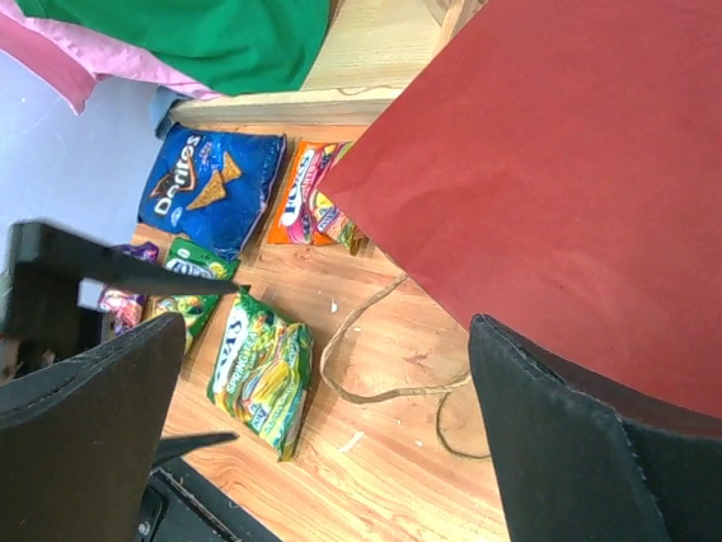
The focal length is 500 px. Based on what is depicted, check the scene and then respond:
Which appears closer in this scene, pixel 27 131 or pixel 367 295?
pixel 367 295

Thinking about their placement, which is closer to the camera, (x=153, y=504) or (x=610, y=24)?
(x=610, y=24)

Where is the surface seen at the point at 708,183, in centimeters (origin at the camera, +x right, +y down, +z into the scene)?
(16.5, -4.1, 23.6)

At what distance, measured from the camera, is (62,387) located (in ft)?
0.29

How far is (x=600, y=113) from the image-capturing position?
0.28 m

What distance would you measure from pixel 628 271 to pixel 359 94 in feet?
1.20

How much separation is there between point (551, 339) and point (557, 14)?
217mm

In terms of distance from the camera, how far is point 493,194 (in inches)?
11.28

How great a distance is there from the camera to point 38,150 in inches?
28.97

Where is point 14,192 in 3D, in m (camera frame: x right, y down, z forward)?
(-0.524, -0.118, 0.723)

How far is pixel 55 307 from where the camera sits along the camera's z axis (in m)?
0.26

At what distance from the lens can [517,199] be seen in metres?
0.28

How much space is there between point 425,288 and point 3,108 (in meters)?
0.73

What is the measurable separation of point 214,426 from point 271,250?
0.713 ft

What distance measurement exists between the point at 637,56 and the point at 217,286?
0.28 metres

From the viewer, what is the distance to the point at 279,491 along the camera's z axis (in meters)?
0.49

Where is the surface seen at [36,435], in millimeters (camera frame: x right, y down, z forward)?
(-52, 26, 78)

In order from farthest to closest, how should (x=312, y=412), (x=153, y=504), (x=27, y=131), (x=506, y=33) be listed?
1. (x=27, y=131)
2. (x=153, y=504)
3. (x=312, y=412)
4. (x=506, y=33)

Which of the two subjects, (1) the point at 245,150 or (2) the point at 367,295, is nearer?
(2) the point at 367,295

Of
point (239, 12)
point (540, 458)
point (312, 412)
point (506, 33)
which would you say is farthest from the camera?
point (239, 12)

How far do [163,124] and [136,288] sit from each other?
1.981ft

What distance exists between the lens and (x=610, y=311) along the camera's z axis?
0.23 m

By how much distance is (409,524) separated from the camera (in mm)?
403
